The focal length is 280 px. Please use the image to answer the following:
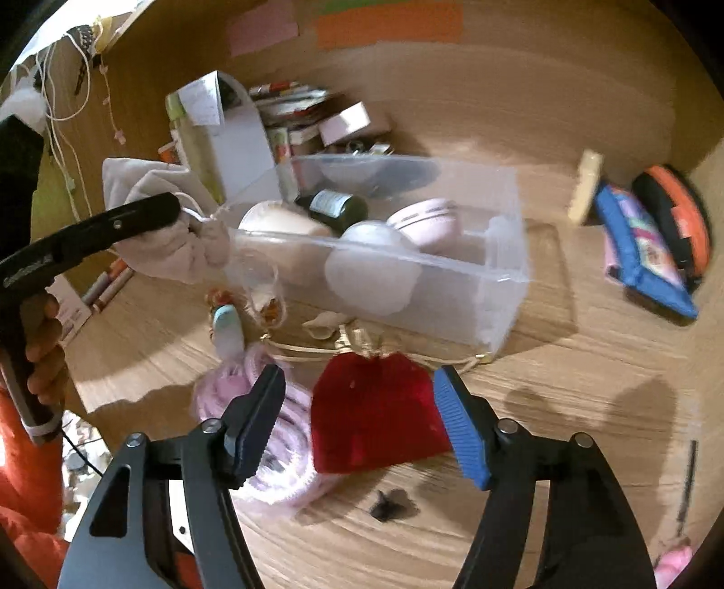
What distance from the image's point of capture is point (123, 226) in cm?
10.0

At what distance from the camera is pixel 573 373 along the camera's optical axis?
155mm

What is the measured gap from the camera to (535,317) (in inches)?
7.63

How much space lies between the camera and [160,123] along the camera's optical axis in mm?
315

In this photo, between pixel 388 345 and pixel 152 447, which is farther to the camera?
pixel 388 345

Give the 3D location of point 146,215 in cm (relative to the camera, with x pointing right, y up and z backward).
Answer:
(-10.7, 4.4, -10.8)

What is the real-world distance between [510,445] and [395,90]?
401 millimetres

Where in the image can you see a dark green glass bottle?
[336, 207]

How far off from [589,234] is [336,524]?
1.293ft

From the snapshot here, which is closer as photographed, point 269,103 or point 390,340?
point 390,340

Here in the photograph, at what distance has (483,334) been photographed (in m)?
0.169

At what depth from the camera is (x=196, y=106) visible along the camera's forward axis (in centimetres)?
25.5

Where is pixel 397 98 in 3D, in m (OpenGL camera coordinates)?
(0.055, 0.277, -0.305)

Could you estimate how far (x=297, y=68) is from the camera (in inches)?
12.25

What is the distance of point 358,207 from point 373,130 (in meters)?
0.135

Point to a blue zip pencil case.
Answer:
(642, 253)

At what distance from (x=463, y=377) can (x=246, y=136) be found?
36.9cm

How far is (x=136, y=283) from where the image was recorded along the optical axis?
30.1 centimetres

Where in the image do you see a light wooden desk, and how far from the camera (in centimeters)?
(566, 384), 15.1 centimeters

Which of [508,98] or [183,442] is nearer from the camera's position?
[183,442]

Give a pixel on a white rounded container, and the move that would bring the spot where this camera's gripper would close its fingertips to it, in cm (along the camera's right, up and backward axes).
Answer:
(371,272), offset (0.8, 5.4, -4.0)
